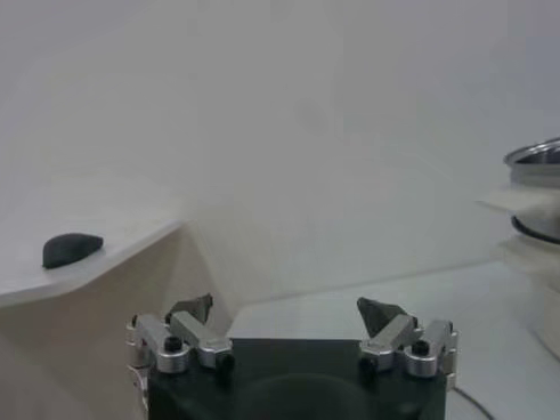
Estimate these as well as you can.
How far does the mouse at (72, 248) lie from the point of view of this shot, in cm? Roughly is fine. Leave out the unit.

55

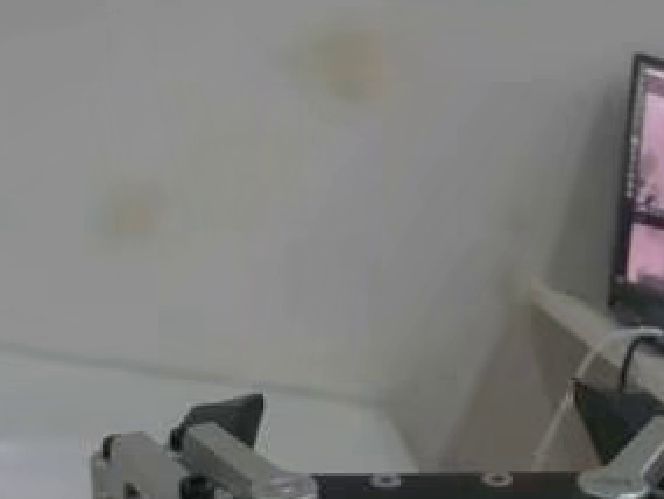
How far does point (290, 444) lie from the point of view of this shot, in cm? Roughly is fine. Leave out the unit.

65

